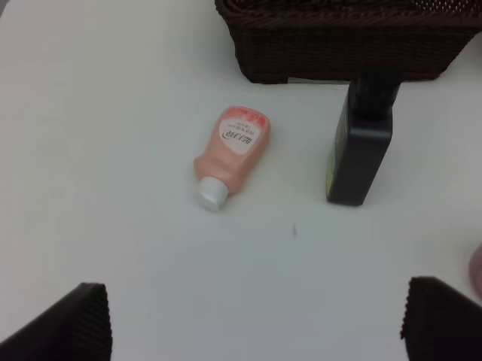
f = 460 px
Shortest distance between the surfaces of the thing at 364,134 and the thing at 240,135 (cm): 6.3
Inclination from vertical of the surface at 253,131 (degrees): 80
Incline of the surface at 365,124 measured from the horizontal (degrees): 14
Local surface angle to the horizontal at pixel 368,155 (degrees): 87
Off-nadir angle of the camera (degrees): 35
